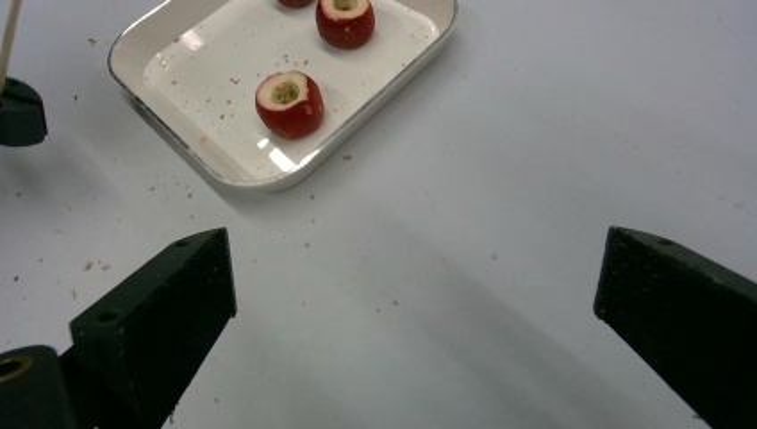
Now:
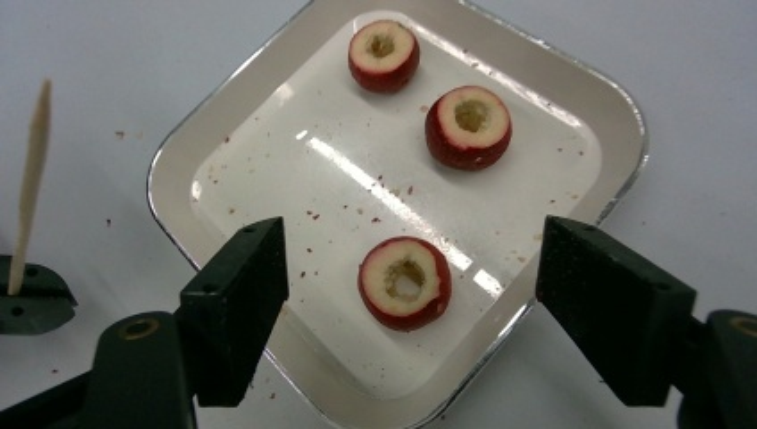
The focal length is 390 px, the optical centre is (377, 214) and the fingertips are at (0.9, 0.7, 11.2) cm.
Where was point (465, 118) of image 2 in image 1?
[339, 2]
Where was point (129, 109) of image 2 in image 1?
[100, 26]
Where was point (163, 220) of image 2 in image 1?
[120, 77]
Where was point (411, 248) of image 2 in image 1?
[292, 75]
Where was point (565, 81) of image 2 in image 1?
out of view
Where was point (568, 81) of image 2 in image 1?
out of view
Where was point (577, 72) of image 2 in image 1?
out of view
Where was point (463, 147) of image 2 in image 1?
[335, 19]
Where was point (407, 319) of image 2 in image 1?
[285, 114]
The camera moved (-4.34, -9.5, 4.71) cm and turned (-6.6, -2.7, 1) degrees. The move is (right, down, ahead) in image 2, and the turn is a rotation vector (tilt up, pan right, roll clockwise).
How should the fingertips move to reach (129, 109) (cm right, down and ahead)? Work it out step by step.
Match in image 1: (100, 26)
Lens distortion: small
Without the rotation = (100, 26) rotated by (6.6, 2.7, -1) degrees = (107, -20)
Parallax in y = -20 - 109 = -129 px
Pixels from centre = -20 - 214 = -234 px
Depth = (focal length * move down - pixels from centre * move ahead) / parallax = (390 * (-9.5) - (-234) * 4.71) / (-129) = (-3705 - (-1102.14)) / (-129) = -2602.86 / (-129) = 20.2 cm
Right of the camera: about -13.0 cm
Down from the camera: about -5.5 cm
From the fingertips = (right, down, depth) - fingertips = (-13.0, -5.5, 20.2) - (0.9, 0.7, 11.2) = (-13.9, -6.2, 9.0) cm
Between the fingers? no
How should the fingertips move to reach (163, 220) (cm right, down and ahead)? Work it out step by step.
Match in image 1: (120, 77)
Lens distortion: small
Without the rotation = (120, 77) rotated by (6.6, 2.7, -1) degrees = (132, 34)
Parallax in y = 34 - 220 = -186 px
Pixels from centre = 34 - 214 = -180 px
Depth = (focal length * move down - pixels from centre * move ahead) / parallax = (390 * (-9.5) - (-180) * 4.71) / (-186) = (-3705 - (-847.8)) / (-186) = -2857.2 / (-186) = 15.4 cm
Right of the camera = (x - centre x) * depth / focal length = (163 - 377) * 15.4 / 390 = -8.5 cm
Down from the camera = (y - centre y) * depth / focal length = (220 - 214) * 15.4 / 390 = 0.2 cm
From the fingertips = (right, down, depth) - fingertips = (-8.5, 0.2, 15.4) - (0.9, 0.7, 11.2) = (-9.4, -0.5, 4.2) cm
Between the fingers? no
